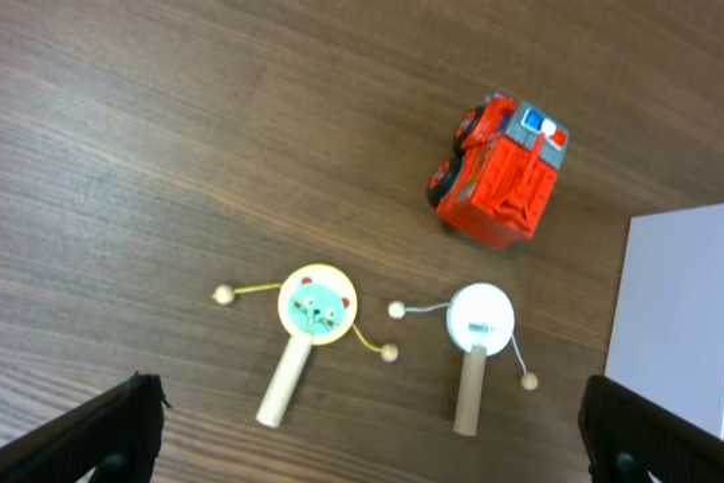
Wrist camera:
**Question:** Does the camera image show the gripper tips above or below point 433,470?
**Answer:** above

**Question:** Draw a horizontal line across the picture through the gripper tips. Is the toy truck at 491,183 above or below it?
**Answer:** above

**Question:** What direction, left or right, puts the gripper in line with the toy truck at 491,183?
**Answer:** right

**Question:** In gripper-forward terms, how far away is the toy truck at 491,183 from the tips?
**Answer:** around 166 millimetres

